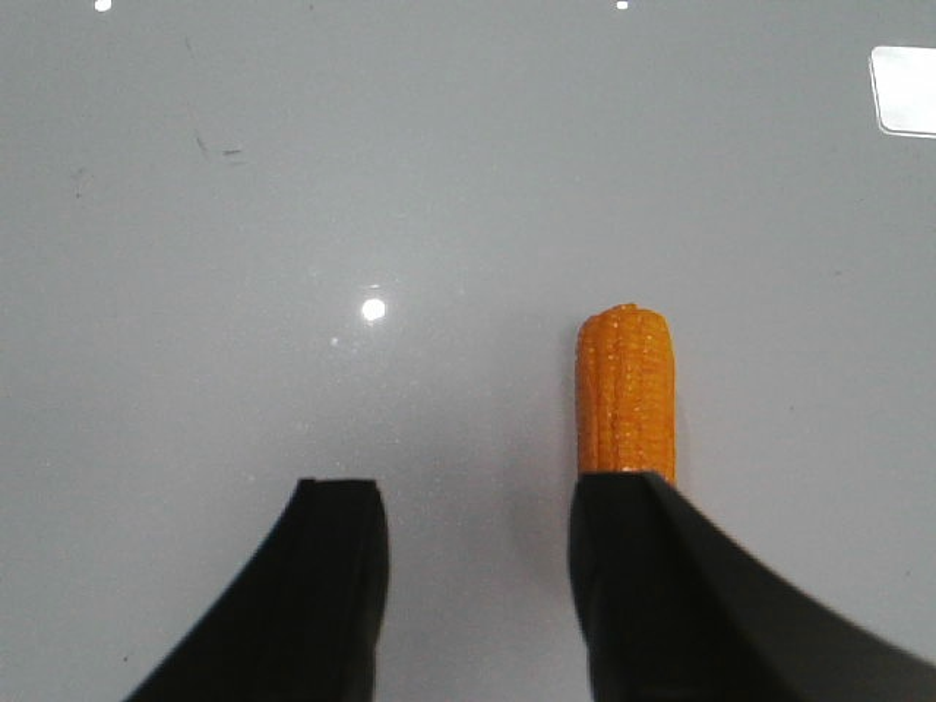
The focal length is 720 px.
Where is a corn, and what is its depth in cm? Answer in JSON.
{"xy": [625, 369], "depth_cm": 30.9}
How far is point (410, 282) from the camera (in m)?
0.385
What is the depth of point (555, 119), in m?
0.435
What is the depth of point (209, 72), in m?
0.469
